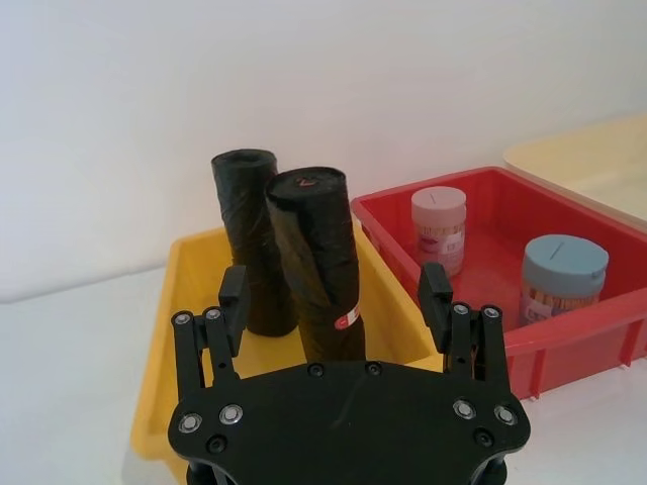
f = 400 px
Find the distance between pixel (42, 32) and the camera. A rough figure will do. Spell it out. Thirty-seven centimetres.
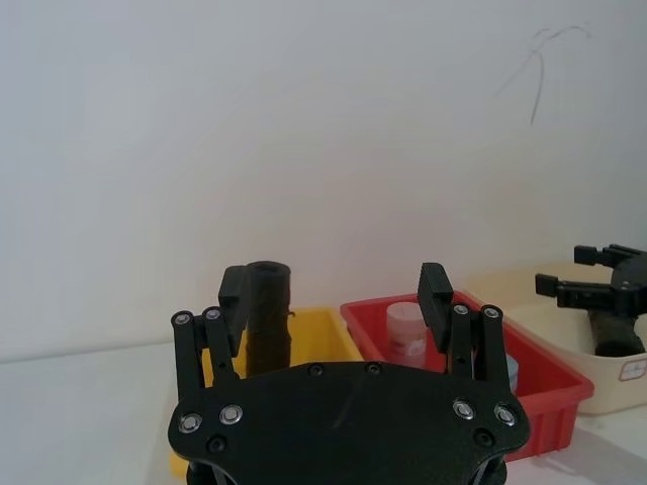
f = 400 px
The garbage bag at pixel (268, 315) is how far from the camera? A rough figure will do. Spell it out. Forty-one centimetres.
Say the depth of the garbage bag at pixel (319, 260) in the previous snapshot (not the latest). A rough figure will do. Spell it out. Twenty-three centimetres.
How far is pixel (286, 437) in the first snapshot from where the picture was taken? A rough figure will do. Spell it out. Nine centimetres.
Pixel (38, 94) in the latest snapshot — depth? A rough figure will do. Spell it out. Forty-eight centimetres.
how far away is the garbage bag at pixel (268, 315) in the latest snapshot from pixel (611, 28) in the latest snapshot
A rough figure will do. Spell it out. Sixty-six centimetres.
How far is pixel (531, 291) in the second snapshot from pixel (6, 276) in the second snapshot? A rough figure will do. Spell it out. Seventy-six centimetres.
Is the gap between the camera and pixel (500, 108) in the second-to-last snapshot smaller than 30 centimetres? No.
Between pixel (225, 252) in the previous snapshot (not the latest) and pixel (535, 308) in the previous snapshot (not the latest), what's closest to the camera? Pixel (535, 308) in the previous snapshot (not the latest).
